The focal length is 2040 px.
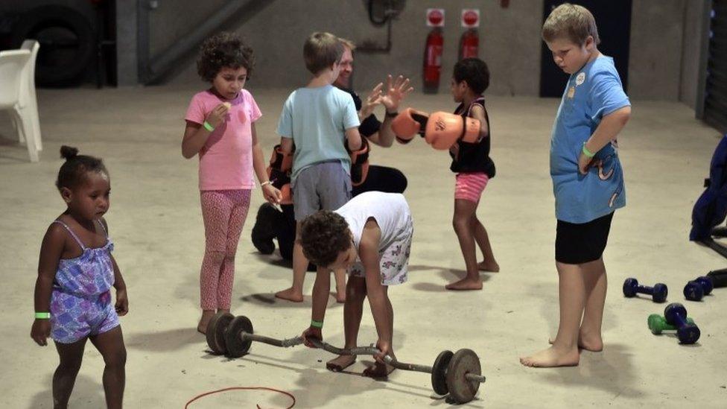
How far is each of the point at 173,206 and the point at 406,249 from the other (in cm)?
550

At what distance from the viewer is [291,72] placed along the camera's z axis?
981 inches

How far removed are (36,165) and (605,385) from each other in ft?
28.1

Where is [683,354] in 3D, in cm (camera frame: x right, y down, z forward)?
(131, 61, 837)

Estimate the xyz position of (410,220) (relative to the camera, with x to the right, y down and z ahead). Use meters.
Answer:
(0.18, 0.06, 7.95)

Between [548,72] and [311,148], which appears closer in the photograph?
[311,148]

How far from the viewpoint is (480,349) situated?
27.6 feet

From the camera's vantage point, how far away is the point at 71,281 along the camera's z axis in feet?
20.6

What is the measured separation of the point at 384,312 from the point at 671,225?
218 inches

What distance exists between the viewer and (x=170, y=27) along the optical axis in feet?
81.7

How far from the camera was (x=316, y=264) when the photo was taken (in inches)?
278

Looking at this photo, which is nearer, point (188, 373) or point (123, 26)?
point (188, 373)

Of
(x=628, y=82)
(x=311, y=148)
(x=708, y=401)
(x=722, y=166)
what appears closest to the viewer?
(x=708, y=401)

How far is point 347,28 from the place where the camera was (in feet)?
80.5

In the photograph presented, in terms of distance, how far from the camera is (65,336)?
20.9 feet

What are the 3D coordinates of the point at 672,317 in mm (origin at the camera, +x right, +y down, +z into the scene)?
(1318, 482, 8694)

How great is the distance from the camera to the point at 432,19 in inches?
951

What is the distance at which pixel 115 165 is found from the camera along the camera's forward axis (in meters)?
15.6

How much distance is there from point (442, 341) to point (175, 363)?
1.20 m

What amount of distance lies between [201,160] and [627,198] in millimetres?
5937

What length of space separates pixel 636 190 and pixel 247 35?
36.1 feet

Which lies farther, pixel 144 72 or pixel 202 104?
pixel 144 72

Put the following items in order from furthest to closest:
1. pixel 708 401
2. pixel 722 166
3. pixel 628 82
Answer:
pixel 628 82 > pixel 722 166 > pixel 708 401
